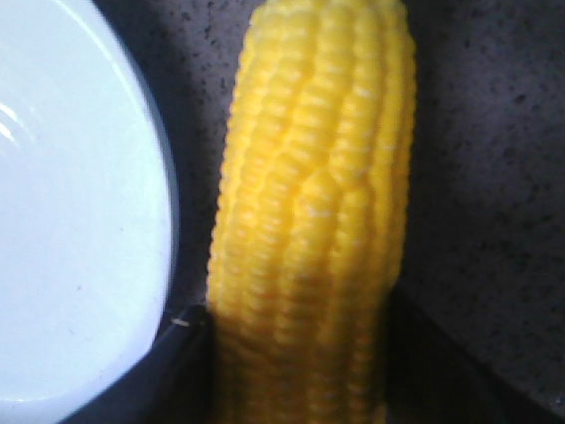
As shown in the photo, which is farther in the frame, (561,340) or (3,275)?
(3,275)

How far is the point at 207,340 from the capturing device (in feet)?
0.32

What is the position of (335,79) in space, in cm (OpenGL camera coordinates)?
(1.0, 2.6, -9.5)

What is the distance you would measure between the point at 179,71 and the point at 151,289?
0.215ft

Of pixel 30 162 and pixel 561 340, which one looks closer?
pixel 561 340

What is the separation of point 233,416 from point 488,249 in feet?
0.27

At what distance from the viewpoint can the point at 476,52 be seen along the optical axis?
123 millimetres

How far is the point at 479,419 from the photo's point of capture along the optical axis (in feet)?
0.22

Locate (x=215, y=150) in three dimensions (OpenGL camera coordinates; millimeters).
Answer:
(-20, 18, -146)

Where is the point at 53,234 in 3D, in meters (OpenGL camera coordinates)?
(-0.077, -0.008, -0.167)

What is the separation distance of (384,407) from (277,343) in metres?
0.03

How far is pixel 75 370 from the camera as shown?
17.3cm

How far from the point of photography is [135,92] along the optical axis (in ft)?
0.42

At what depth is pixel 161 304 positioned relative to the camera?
5.63 inches

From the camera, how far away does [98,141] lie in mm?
151

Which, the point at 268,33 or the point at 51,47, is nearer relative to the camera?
the point at 268,33

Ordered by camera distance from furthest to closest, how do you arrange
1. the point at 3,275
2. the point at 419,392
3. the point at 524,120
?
1. the point at 3,275
2. the point at 524,120
3. the point at 419,392

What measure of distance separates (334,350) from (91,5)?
10.6 centimetres

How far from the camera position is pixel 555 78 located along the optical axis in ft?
0.39

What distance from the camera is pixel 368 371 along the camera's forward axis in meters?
0.08

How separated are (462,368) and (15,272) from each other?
15.6 cm

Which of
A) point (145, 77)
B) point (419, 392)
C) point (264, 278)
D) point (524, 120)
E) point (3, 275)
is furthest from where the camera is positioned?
point (3, 275)
